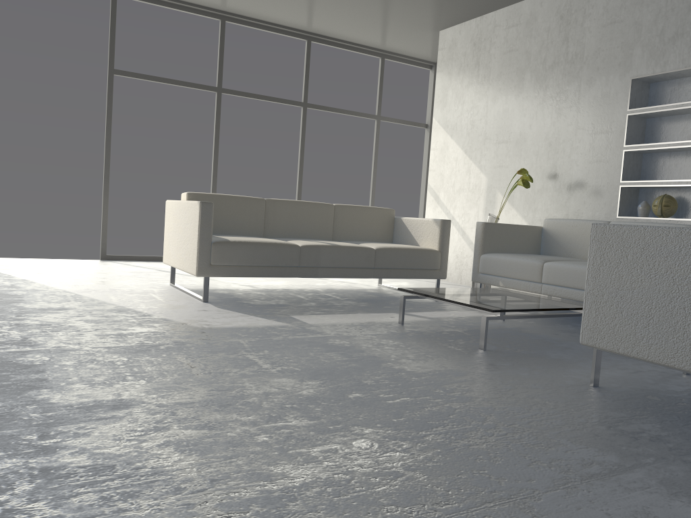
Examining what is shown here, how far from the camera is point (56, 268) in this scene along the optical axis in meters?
4.73

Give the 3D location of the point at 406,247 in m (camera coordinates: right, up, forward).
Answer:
(0.43, 0.08, 4.24)

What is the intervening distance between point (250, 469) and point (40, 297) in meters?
2.50

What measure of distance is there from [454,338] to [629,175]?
7.43 ft

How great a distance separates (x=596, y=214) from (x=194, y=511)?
404 centimetres

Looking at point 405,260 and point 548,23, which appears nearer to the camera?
point 405,260

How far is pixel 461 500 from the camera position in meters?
1.21

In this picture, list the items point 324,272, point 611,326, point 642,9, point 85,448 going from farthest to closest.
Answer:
point 642,9 → point 324,272 → point 611,326 → point 85,448

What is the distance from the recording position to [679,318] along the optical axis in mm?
1844

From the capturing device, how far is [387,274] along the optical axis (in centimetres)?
415

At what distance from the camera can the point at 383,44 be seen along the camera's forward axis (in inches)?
262

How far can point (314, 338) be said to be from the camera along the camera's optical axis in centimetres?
269

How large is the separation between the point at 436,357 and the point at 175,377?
1083 mm

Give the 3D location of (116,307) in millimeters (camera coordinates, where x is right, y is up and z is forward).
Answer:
(-1208, -254, 3154)

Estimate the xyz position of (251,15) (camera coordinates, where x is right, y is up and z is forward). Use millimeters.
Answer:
(-941, 2431, 5980)

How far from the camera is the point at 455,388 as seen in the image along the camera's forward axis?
2.04m

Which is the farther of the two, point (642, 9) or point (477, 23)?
point (477, 23)

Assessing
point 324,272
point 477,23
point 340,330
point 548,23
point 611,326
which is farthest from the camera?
point 477,23

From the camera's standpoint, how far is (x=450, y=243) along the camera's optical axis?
19.1 ft

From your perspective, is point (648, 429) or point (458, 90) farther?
point (458, 90)

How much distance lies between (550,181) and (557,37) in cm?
115

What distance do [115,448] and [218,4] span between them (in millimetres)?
5267

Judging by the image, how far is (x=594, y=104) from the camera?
4.47 m
